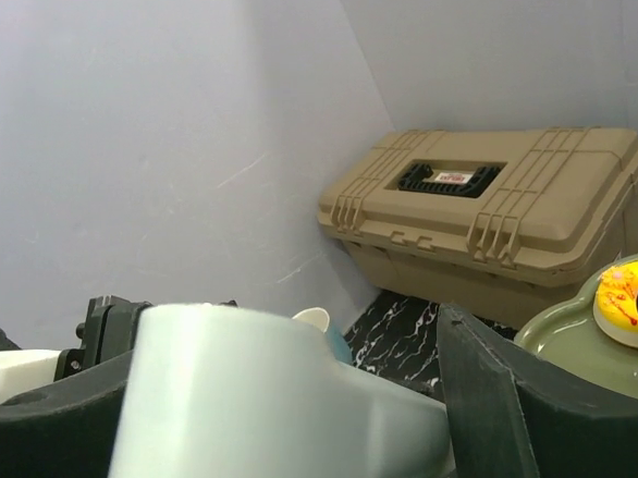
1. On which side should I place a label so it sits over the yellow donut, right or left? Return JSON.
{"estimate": "right"}
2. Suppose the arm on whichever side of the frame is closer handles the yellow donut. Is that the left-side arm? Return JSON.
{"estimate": "no"}
